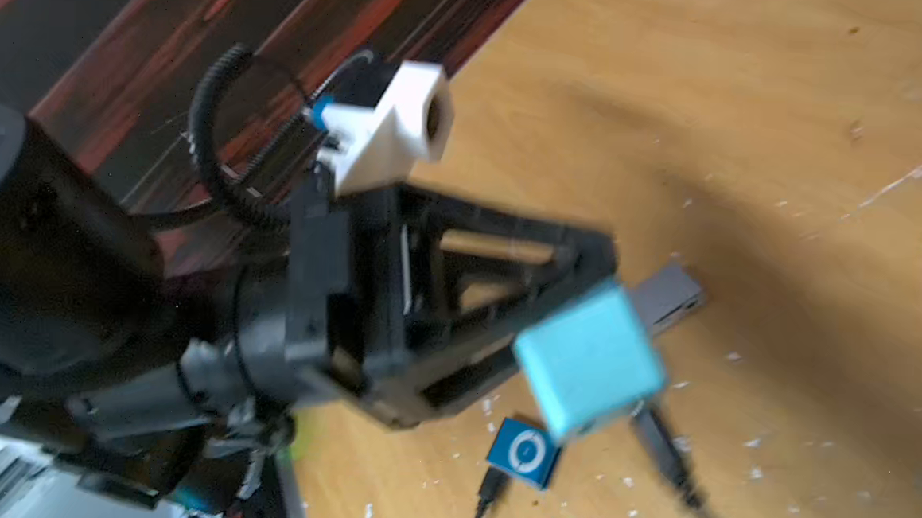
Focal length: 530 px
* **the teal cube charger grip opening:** 35 millimeters
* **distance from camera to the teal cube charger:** 146 millimeters
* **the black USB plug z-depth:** 282 millimeters
